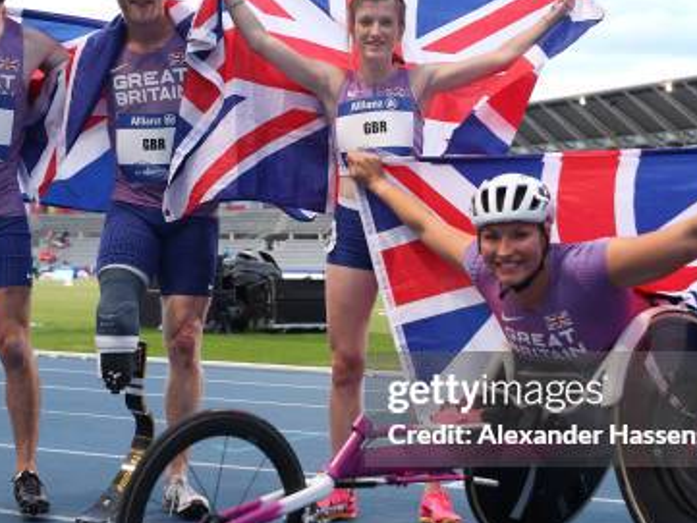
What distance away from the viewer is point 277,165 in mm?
5416

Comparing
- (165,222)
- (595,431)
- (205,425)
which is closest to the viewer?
(205,425)

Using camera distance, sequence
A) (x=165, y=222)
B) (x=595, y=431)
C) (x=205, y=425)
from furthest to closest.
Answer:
(x=165, y=222)
(x=595, y=431)
(x=205, y=425)

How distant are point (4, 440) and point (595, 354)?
4794 millimetres

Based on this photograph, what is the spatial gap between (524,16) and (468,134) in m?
0.59

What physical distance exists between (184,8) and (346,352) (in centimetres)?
161

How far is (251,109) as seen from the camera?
533 centimetres

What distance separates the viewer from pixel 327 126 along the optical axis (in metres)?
5.38

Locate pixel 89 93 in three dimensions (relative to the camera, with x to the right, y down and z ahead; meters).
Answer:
(-1.11, -0.72, 5.30)

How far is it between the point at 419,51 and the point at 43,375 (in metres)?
7.79

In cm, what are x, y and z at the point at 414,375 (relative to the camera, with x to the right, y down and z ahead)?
(24, 42, 458)

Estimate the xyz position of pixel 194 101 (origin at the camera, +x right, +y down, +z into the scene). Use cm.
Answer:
(-65, -67, 518)

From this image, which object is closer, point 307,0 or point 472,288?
point 472,288

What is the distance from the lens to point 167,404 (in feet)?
17.5

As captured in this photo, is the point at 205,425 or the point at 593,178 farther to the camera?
the point at 593,178

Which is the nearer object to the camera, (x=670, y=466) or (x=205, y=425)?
(x=205, y=425)

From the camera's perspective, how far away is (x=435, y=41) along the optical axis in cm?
563

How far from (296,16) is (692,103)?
47.2 m

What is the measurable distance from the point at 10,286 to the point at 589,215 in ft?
7.98

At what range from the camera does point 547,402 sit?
4162 millimetres

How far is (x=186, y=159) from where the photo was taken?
5182mm

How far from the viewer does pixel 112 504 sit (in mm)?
5210

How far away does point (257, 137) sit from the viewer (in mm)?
5349
